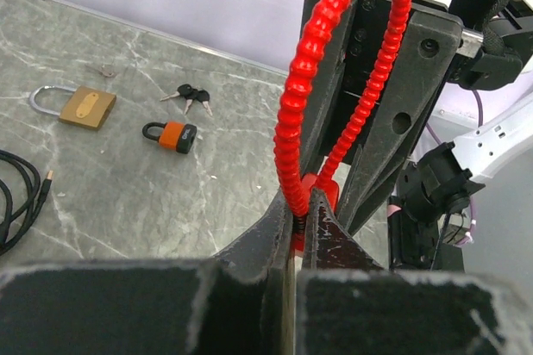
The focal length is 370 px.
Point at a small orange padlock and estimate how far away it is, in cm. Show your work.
Pixel: (172, 135)
Edges: (142, 130), (193, 140)
Size in the image = √((193 − 142)² + (140 − 130)²) = 52 px
Real size ≈ 7.7 cm
Depth = focal length × real size / size in the image = 370 × 7.7 / 52 = 54.8 cm
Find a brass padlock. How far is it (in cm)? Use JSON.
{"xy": [87, 108], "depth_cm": 52.4}
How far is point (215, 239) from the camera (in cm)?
49.1
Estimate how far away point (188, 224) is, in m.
0.491
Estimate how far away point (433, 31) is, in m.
0.145
